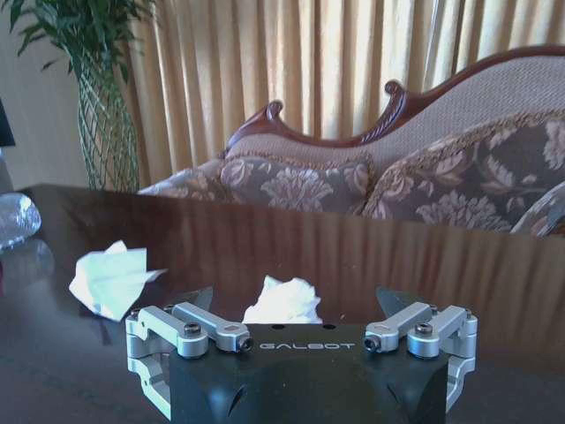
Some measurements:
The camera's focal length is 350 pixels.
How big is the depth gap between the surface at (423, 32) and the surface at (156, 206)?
1.23 metres

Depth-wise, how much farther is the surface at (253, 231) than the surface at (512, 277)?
0.13 metres

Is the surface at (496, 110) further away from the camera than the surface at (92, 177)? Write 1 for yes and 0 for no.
0

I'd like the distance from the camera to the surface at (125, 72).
2.04 metres

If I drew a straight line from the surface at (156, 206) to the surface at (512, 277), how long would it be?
0.51 metres

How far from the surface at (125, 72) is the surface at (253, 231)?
1.99 metres

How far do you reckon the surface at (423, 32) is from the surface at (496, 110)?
0.77 metres

